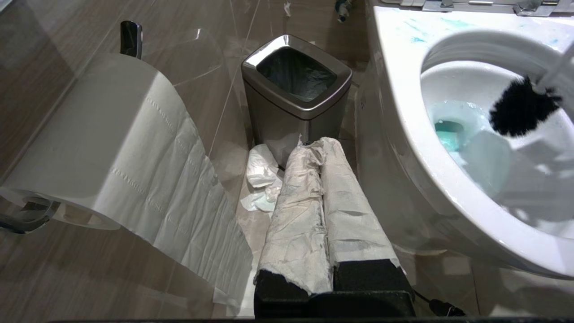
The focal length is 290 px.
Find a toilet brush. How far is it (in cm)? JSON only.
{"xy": [520, 108], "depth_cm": 57.0}
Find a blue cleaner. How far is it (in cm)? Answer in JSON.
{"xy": [448, 135], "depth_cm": 67.1}
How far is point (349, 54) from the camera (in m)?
1.09
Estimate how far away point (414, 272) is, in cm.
71.0
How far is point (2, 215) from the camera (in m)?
0.14
